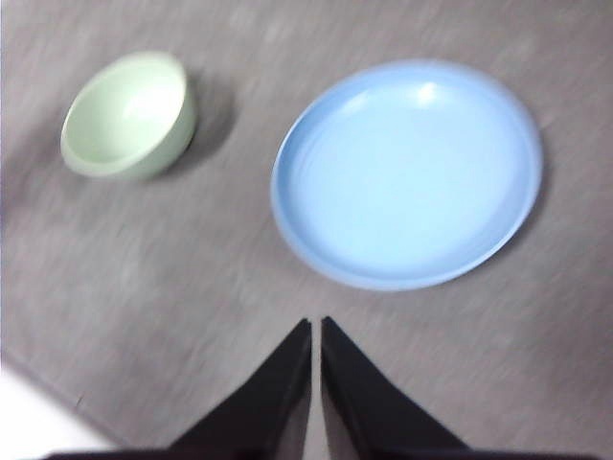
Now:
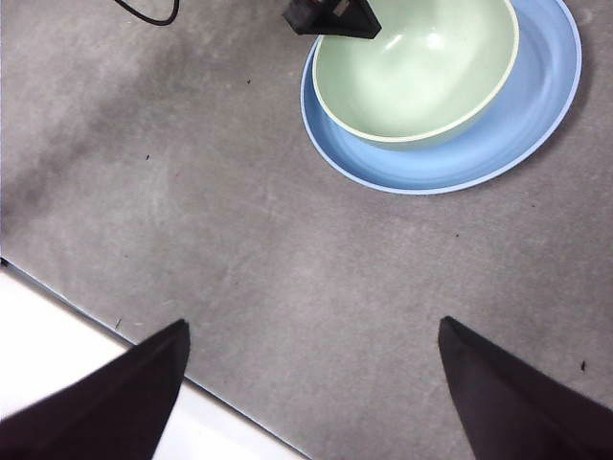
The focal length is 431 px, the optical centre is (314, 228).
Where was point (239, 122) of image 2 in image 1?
[214, 200]
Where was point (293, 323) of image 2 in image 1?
hidden
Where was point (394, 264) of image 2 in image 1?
hidden
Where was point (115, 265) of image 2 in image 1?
[79, 341]
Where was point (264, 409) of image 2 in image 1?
out of view
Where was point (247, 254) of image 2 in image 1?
[214, 336]
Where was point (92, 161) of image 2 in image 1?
[65, 230]
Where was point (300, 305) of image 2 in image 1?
hidden
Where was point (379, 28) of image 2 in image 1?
moved
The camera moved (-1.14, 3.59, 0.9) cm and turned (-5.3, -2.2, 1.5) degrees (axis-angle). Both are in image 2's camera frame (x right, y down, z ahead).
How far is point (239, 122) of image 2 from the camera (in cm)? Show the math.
Same point in image 1: (214, 200)
Lens distortion: small
With the camera's turn undone = (214, 200) rotated by (5.3, 2.2, -1.5) degrees = (229, 162)
Disparity in y = 162 - 122 = 40 px
Pixels from centre = 162 - 228 = -66 px
Depth = (focal length * move down - pixels from centre * move ahead) / disparity = (431 * 3.59 - (-66) * 0.9) / 40 = (1547.29 - (-59.4)) / 40 = 1606.69 / 40 = 40.2 cm
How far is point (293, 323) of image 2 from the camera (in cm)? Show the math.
Same point in image 1: hidden, so can't triangulate
Estimated depth ~ 32.3 cm
